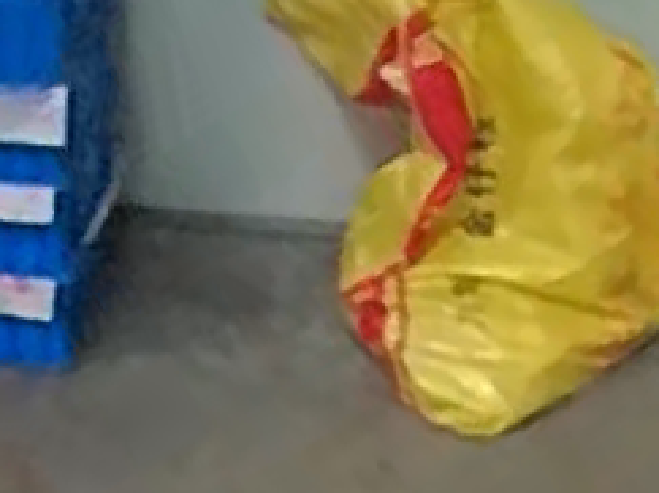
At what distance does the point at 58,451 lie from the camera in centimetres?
174.0

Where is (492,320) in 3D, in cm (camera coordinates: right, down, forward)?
(17.9, 8.2, 179.1)

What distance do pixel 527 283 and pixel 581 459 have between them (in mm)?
207

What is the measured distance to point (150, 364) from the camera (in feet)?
6.246

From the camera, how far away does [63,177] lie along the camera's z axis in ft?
5.671

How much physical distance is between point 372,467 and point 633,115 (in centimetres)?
48.5

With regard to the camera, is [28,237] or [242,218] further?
[242,218]

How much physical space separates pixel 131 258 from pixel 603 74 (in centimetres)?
62.0

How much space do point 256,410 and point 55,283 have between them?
0.930 feet

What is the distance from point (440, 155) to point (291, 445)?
0.366m

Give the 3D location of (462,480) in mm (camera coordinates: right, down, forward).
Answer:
(142, 251, 1750)

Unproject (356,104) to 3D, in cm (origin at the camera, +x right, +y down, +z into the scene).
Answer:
(3.3, -17.3, 197.5)

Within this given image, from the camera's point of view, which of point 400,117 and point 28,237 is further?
point 400,117

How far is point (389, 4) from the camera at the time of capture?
6.044 feet

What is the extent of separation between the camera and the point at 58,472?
1739 millimetres

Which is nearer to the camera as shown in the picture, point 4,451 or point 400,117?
point 4,451

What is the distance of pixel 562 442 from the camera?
1.843 metres

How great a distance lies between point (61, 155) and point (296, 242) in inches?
18.42

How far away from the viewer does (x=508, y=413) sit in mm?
1786

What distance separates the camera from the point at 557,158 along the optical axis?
5.921ft

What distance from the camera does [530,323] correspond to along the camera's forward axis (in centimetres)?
180.2
